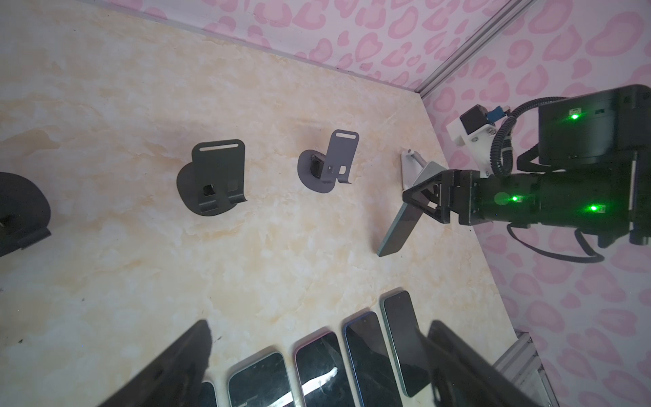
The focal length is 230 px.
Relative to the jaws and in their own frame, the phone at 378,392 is 97 millimeters right, 310 millimeters down and 127 millimeters forward.
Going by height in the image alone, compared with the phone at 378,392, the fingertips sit higher.
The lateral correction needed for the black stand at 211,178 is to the left.
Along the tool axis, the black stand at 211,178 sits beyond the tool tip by 192 millimeters.
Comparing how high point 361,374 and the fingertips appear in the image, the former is lower.
